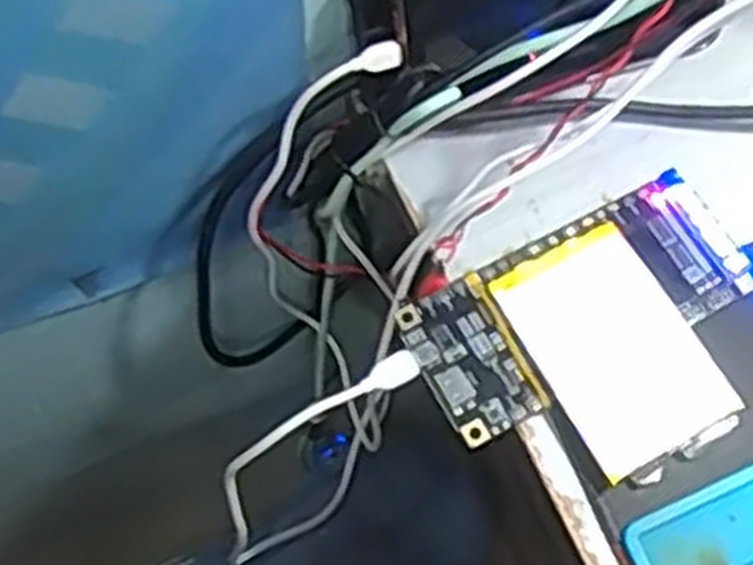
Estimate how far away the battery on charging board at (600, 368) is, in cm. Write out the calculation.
Edges: (554, 247), (684, 449)
Real size ~ 9.6 cm
Size in pixels = sqrt((684 - 554)**2 + (449 - 247)**2) = 240 px
Focal length ~ 1040 px
Distance = focal length * real size / size in pixels = 1040 * 9.6 / 240 = 41.6 cm
